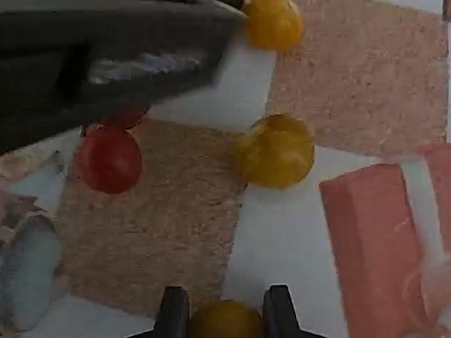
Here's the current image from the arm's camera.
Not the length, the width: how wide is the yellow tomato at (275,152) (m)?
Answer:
It measures about 0.024 m.
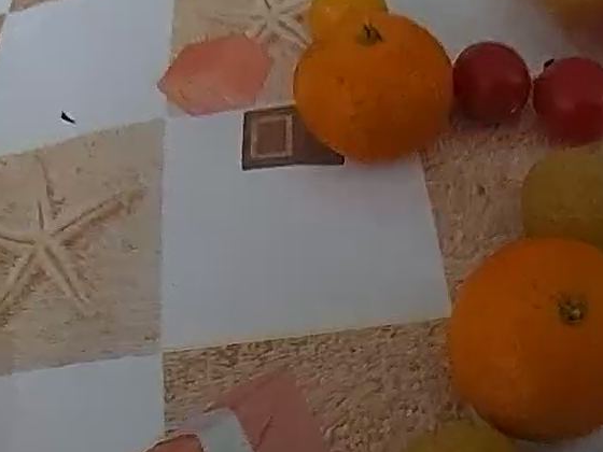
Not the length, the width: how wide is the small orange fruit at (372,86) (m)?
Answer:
It measures about 0.036 m.
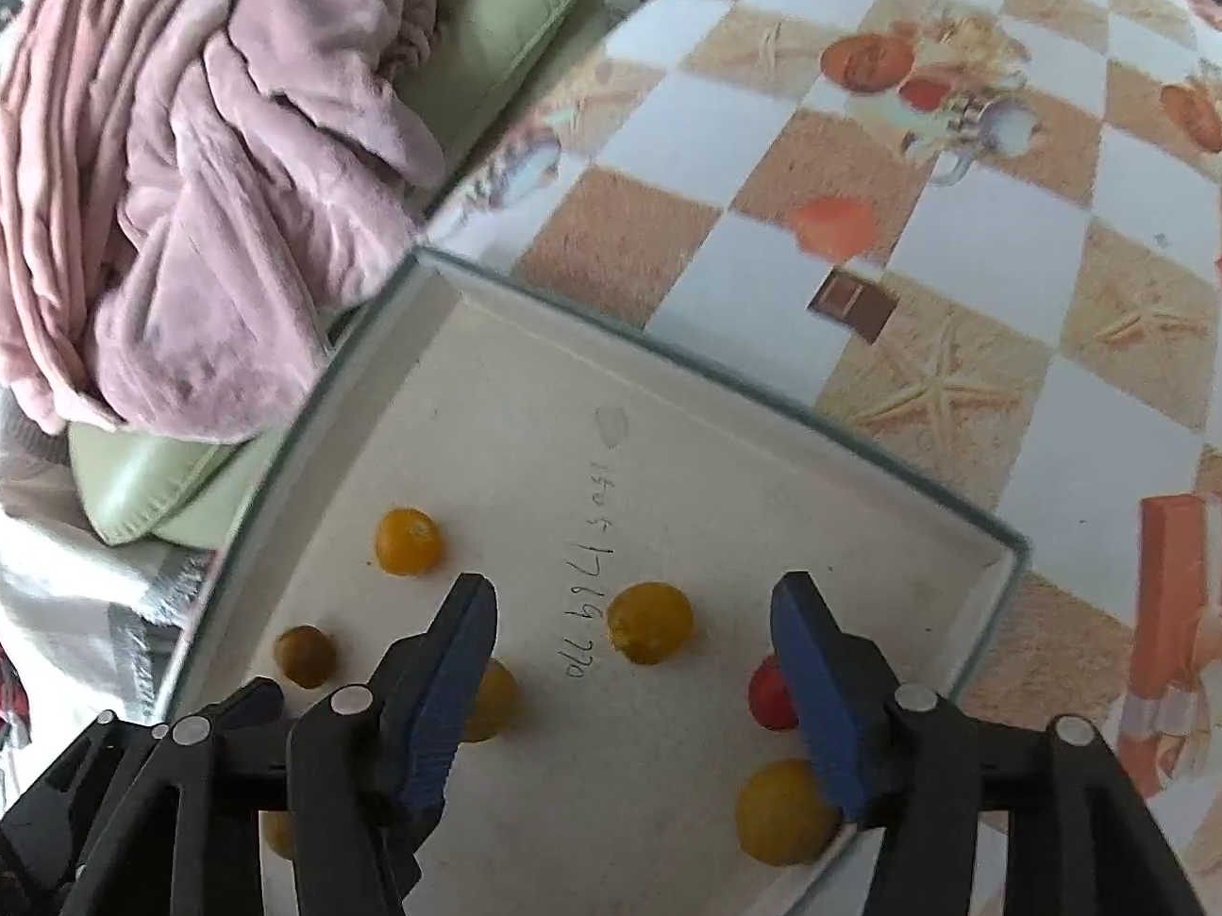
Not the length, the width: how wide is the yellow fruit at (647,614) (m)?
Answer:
It measures about 0.022 m.
